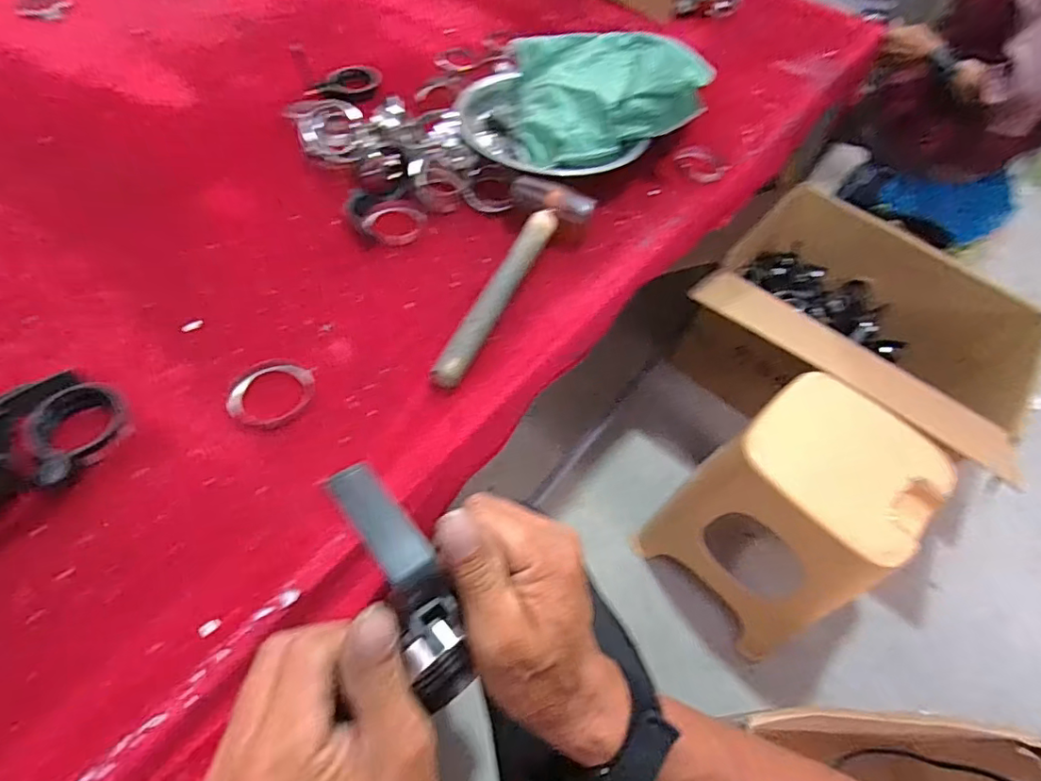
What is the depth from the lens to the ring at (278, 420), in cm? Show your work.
Opposite edges: (228, 395), (313, 395)
Actual size across the view ~ 8.3 cm
Apparent size = 313 - 228 = 85 px
Focal length ~ 540 px
Depth = focal length * actual size / apparent size = 540 * 8.3 / 85 = 52.7 cm
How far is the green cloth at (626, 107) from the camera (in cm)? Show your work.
Opposite edges: (512, 105), (702, 105)
Actual size across the view ~ 27.1 cm
Apparent size = 702 - 512 = 190 px
Depth = focal length * actual size / apparent size = 540 * 27.1 / 190 = 77.0 cm
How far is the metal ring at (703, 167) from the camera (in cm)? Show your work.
Opposite edges: (680, 149), (719, 180)
Actual size across the view ~ 7.7 cm
Apparent size = sqrt((719 - 680)**2 + (180 - 149)**2) = 50 px
Depth = focal length * actual size / apparent size = 540 * 7.7 / 50 = 83.2 cm
